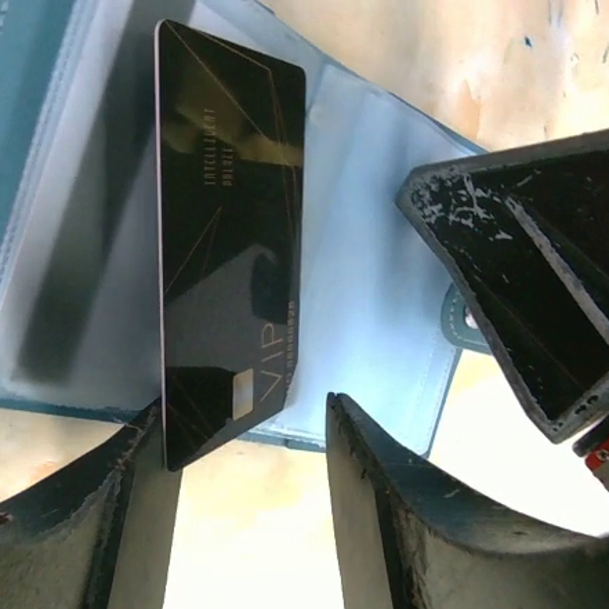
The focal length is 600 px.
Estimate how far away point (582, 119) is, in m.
0.213
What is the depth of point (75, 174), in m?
0.132
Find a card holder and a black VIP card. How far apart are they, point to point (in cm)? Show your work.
Card holder: at (26, 334), depth ≈ 13.4 cm
Black VIP card: at (229, 93), depth ≈ 12.4 cm
Difference across the image ≈ 6.8 cm
Depth difference = 13.4 - 12.4 = 1.0 cm
Total distance = √(difference across the image² + depth difference²) = √(6.8² + 1.0²) = 6.9 cm
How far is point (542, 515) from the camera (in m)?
0.252
